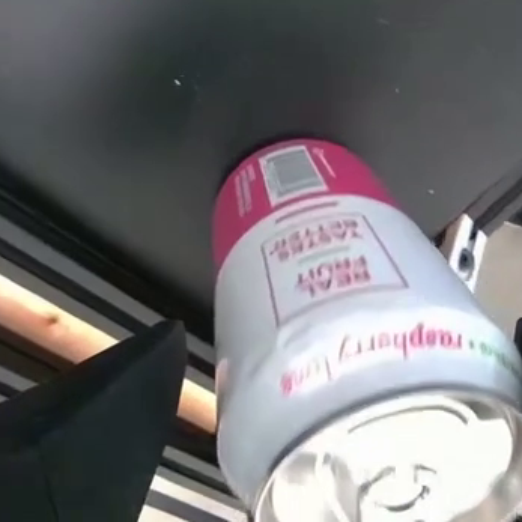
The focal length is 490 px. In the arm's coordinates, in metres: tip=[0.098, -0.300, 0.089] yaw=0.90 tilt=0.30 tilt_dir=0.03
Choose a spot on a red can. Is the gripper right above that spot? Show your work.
Red can: at (337, 334)
Where the gripper would land: (348, 341)
Gap right in the image ≈ -0.007 m
Gap up in the image ≈ 0.017 m
Image right, in the arm's axes = (cos(yaw), sin(yaw)) = (cos(0.90), sin(0.90)) = (0.622, 0.783)
Image up, in the arm's axes = (-sin(yaw), cos(yaw)) = (-0.783, 0.622)
Move = gap right × image right + gap up × image up = -0.007 × (0.622, 0.783) + 0.017 × (-0.783, 0.622) = (-0.018, 0.005) m
New position = tip + move = (0.098, -0.300) + (-0.018, 0.005) = (0.080, -0.295) m
Distance to move = √((-0.018)² + 0.005²) = 0.019 m
Lined up (within 0.02 m)? 0.019 < 0.02, so yes
